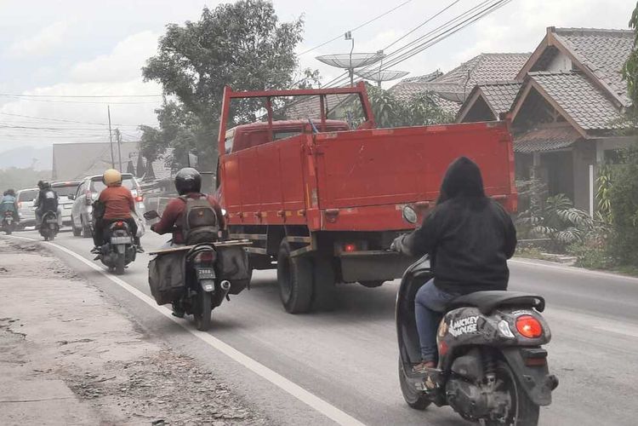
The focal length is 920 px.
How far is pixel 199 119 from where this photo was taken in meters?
41.8

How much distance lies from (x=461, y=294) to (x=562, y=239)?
15.7 m

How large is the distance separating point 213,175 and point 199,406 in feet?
27.7

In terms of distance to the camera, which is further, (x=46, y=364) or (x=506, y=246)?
(x=46, y=364)

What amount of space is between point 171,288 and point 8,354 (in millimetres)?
1760

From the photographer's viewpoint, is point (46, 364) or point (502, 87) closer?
point (46, 364)

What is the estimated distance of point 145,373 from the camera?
7.70 metres

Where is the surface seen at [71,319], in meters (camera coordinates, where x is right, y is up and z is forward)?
(-2.96, -1.26, 11.02)

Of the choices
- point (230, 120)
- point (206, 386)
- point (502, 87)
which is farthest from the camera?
point (230, 120)

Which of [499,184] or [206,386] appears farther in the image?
[499,184]

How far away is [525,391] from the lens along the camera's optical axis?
477cm

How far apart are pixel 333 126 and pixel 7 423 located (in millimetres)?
8319

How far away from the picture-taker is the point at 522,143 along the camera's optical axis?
27.1m

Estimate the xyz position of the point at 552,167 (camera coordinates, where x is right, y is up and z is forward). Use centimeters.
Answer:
(724, 141, 2864)

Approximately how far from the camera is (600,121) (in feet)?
81.1

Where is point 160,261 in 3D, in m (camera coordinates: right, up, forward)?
(-1.68, -0.52, 9.77)

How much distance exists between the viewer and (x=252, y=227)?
41.9ft

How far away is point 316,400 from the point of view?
6535 millimetres

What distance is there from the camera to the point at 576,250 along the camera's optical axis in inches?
735

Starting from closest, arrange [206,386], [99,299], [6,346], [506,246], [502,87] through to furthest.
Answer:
[506,246] < [206,386] < [6,346] < [99,299] < [502,87]

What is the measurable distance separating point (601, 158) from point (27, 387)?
821 inches

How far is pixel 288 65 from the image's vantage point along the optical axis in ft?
122

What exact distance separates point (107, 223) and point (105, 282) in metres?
1.30
